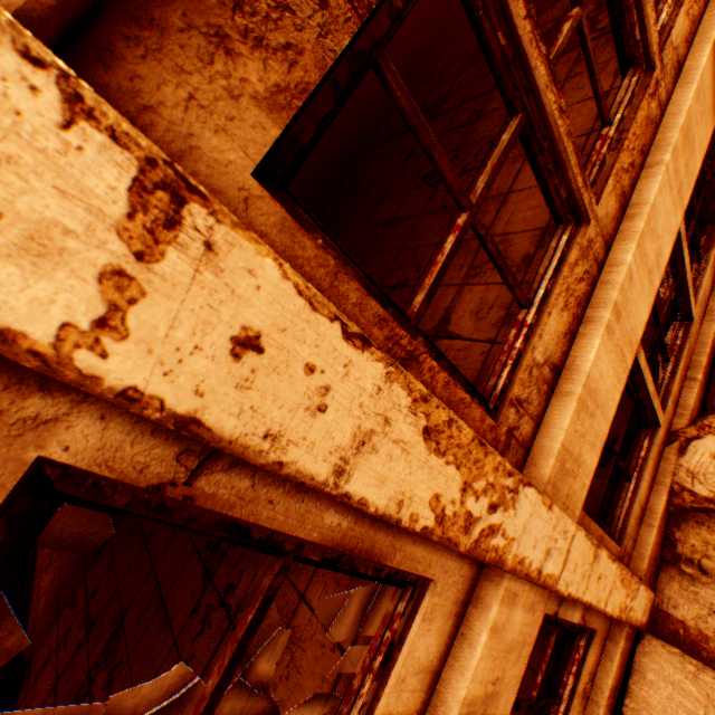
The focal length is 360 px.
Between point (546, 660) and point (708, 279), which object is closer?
point (546, 660)

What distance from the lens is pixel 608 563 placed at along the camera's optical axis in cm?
258

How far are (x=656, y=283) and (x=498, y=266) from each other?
70.6 inches

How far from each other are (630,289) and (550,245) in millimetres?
737

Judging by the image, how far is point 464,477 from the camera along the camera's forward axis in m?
1.28

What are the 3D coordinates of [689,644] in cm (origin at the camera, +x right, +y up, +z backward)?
(335, -289, -360)

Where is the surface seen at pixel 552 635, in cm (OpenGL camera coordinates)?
(159, -227, -292)

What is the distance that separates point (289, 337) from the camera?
2.57ft

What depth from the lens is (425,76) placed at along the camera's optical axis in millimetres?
7148

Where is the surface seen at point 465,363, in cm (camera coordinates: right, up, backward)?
(82, -5, -272)

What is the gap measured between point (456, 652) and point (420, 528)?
109 cm

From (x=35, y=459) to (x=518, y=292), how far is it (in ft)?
6.47

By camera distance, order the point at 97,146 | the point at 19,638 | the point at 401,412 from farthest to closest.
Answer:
1. the point at 19,638
2. the point at 401,412
3. the point at 97,146

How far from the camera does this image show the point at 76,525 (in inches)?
253

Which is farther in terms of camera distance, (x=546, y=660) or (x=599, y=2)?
(x=599, y=2)

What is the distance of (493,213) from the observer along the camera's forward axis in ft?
11.3

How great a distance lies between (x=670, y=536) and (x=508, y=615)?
351 centimetres

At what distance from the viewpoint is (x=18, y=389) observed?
673mm

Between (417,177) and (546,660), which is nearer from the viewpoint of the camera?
(546,660)

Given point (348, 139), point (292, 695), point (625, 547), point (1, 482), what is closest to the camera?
point (1, 482)

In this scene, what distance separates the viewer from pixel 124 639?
12.0 feet

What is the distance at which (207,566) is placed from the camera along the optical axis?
3.43 metres

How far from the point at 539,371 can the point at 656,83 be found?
2320mm
